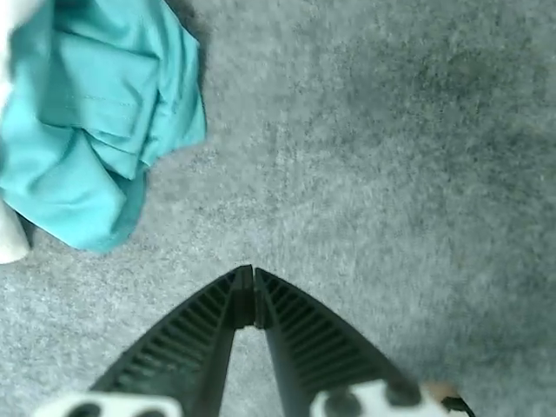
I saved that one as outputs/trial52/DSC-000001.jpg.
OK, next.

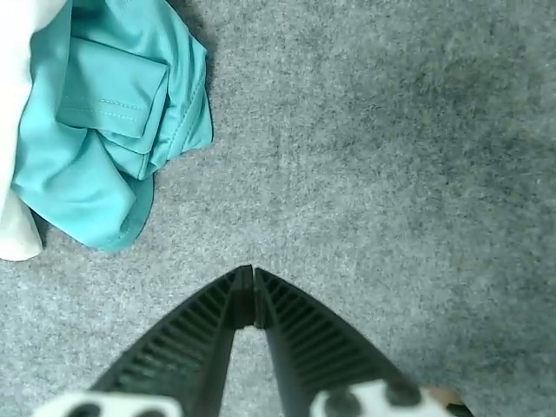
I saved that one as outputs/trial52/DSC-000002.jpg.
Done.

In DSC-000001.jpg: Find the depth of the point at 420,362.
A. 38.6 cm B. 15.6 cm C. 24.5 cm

C

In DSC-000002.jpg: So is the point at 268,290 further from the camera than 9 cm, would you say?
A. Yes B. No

A

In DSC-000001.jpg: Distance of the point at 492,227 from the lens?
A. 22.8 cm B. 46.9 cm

A

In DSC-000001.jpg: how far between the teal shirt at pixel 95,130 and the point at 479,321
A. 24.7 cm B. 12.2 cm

A

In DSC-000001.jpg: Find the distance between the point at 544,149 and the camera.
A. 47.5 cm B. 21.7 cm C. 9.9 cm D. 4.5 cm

B

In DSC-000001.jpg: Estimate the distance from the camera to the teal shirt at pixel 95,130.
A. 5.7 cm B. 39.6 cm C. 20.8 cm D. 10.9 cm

C

